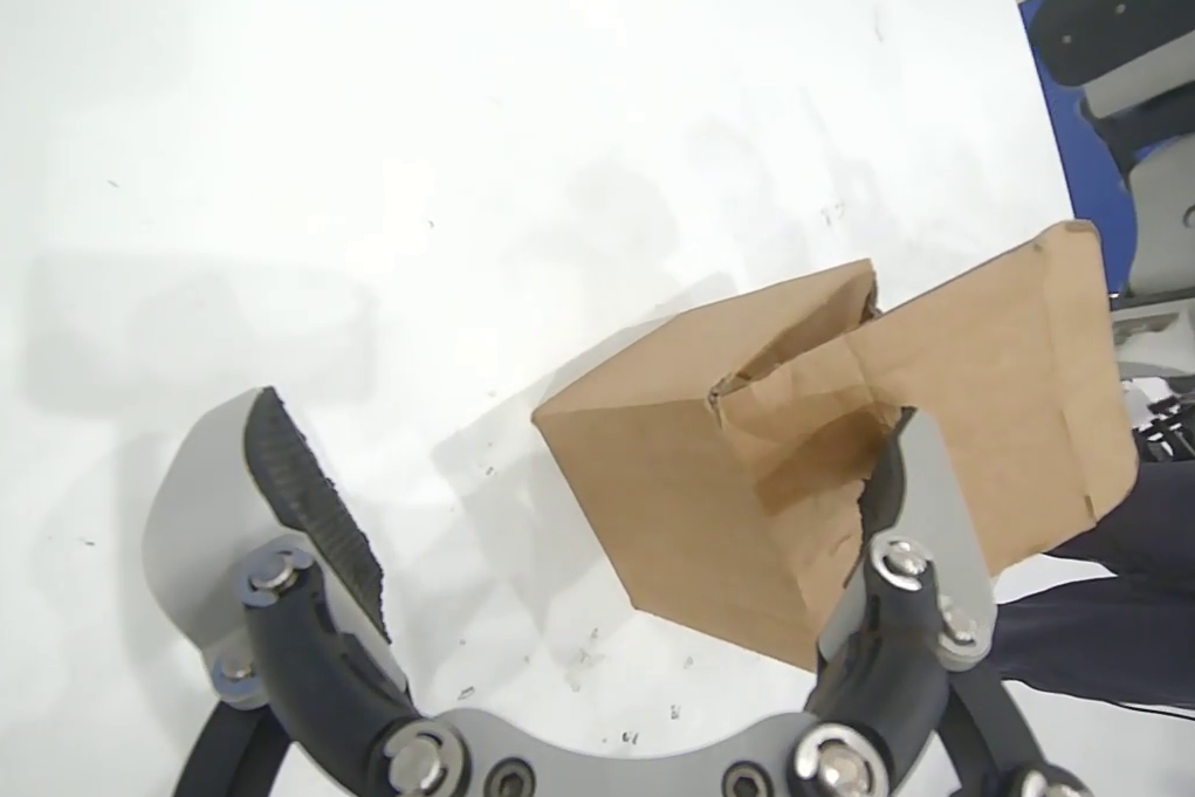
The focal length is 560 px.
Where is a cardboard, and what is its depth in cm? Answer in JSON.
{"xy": [715, 454], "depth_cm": 12.0}
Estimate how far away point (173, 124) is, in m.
0.126
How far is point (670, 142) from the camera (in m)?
0.223
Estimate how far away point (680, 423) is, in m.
0.124
